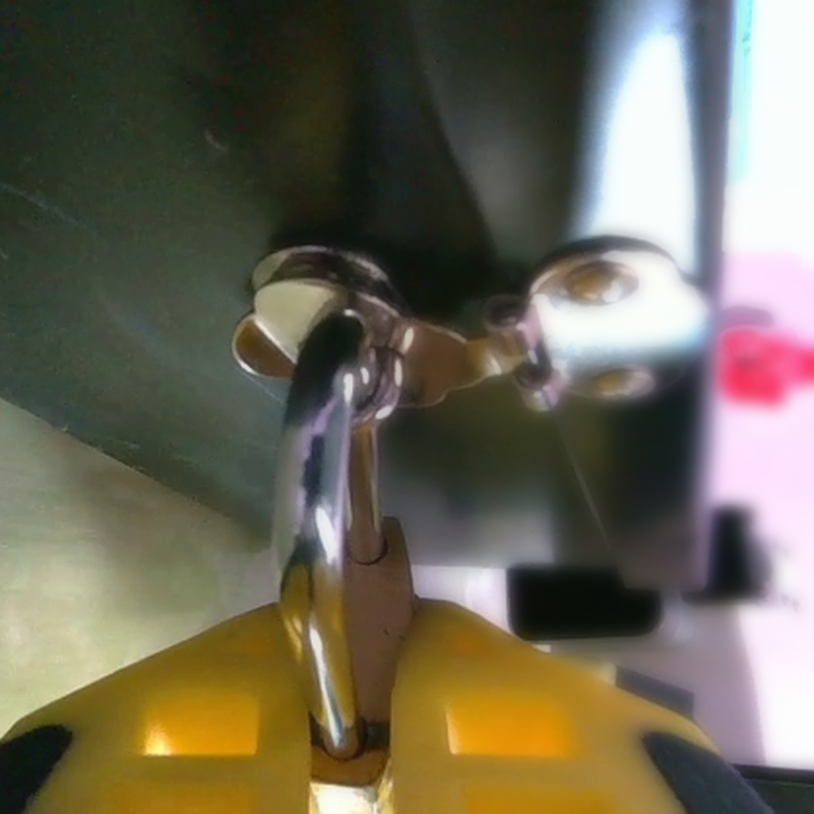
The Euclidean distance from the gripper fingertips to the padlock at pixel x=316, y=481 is 3.9 cm.
